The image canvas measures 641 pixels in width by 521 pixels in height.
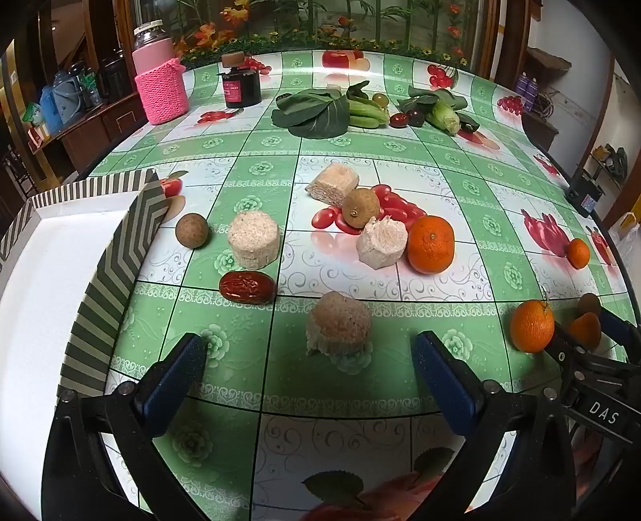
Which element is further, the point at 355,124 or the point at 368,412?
the point at 355,124

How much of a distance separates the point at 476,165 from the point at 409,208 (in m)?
0.146

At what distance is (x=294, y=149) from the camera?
8.52 inches

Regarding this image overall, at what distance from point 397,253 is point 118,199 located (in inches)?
8.49

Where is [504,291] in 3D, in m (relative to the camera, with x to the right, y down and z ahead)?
(0.130, 0.019, 0.126)

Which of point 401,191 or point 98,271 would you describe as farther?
point 401,191

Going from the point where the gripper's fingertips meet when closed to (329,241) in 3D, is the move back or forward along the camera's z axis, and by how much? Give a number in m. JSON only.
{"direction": "forward", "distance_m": 0.019}

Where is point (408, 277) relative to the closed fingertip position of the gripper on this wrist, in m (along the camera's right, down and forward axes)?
(0.057, -0.026, 0.003)

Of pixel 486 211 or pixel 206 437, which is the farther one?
pixel 486 211

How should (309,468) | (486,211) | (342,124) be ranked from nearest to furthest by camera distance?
1. (309,468)
2. (486,211)
3. (342,124)

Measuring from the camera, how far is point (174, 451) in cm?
7.7

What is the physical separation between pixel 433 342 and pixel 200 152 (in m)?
0.261

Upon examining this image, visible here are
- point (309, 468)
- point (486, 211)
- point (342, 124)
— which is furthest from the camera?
point (342, 124)

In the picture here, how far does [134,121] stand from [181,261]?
1.377 metres

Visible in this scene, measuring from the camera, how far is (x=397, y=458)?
0.254 ft

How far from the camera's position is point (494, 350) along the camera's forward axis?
0.341 ft

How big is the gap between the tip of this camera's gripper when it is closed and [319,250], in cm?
4.5

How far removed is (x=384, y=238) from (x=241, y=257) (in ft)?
0.255

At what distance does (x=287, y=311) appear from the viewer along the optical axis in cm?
12.3

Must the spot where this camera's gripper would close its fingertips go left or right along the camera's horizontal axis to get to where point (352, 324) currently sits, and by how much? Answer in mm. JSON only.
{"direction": "right", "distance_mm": 19}

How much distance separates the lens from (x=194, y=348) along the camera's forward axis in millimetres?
97

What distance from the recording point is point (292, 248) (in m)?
0.146

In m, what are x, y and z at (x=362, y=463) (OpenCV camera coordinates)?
(0.023, 0.085, 0.077)

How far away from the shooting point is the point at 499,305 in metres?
0.120

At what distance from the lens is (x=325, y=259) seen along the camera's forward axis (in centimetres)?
14.2

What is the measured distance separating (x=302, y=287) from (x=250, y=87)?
320mm

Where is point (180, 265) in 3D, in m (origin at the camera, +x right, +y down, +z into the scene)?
(-0.079, 0.002, 0.139)
